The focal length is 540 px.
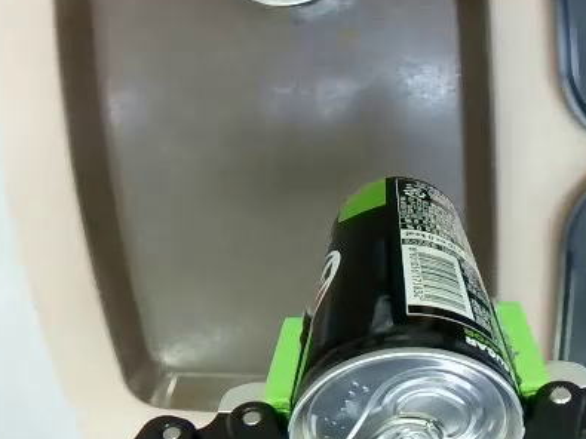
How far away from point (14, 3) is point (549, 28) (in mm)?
393

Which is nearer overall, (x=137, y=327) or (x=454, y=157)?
(x=454, y=157)

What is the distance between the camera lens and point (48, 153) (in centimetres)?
38.8

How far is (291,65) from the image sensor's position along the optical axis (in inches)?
13.40

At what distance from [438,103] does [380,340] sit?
0.257 metres

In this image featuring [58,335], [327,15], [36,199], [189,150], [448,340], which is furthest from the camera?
[58,335]

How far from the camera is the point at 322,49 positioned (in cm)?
33.4

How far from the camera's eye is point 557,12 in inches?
11.96

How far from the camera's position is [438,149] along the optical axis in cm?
34.3

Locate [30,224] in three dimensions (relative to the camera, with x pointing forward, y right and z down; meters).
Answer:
(0.412, -0.219, 0.007)

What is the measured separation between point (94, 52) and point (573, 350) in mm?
426

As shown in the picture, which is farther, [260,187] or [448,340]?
[260,187]

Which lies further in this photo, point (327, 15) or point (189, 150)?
point (189, 150)

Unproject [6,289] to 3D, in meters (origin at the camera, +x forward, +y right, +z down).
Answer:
(0.440, -0.260, 0.067)

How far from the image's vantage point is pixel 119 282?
1.314 feet

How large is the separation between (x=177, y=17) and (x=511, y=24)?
0.732ft

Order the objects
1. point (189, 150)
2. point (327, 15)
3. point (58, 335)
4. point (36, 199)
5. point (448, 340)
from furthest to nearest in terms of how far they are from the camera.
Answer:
1. point (58, 335)
2. point (36, 199)
3. point (189, 150)
4. point (327, 15)
5. point (448, 340)

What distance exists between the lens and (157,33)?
1.137 feet

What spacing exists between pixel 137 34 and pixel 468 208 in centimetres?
25.8

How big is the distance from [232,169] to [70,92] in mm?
129

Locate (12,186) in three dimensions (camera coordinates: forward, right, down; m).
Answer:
(0.404, -0.232, -0.023)

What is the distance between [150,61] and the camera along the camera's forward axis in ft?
1.160

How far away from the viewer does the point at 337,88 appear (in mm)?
341
